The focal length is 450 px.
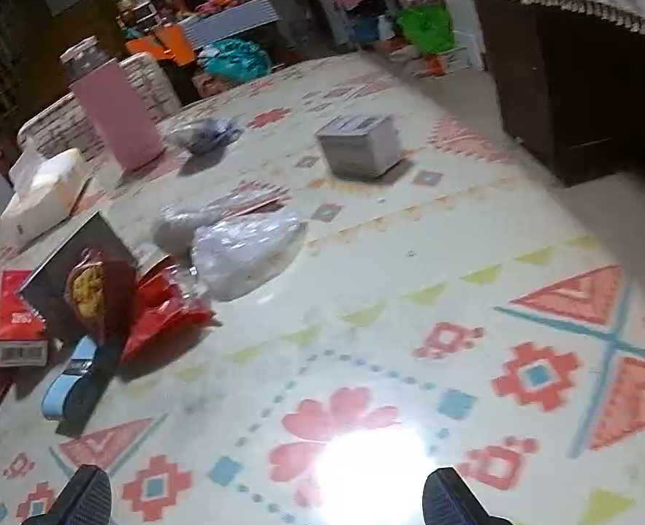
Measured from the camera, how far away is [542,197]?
24.6 centimetres

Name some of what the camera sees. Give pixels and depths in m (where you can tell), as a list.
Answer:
- grey box (359, 143): 0.301 m
- dark wrapper (205, 132): 0.452 m
- dark snack bag (88, 289): 0.236 m
- pink container (117, 118): 0.501 m
- tissue box (48, 194): 0.481 m
- clear plastic bag (245, 253)

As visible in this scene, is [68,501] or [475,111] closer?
[68,501]

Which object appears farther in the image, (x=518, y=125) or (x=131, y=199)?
(x=518, y=125)

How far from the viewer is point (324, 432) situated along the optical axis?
170 mm

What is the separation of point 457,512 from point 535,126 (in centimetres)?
166.3

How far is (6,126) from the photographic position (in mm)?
3133

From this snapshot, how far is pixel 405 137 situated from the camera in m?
0.36

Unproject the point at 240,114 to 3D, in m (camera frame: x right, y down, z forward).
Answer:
(-0.100, -0.196, 0.558)

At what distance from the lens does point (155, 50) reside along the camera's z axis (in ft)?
8.06

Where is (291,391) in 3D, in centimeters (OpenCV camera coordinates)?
(-1.3, 5.6, 19.1)

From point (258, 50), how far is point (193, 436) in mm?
2618

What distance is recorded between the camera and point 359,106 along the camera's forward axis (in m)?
0.45

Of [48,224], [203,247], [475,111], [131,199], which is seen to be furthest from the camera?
[475,111]

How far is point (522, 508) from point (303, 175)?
28.6 cm

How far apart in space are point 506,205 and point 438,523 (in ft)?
0.65

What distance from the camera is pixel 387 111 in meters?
0.41

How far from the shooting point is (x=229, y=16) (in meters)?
2.62
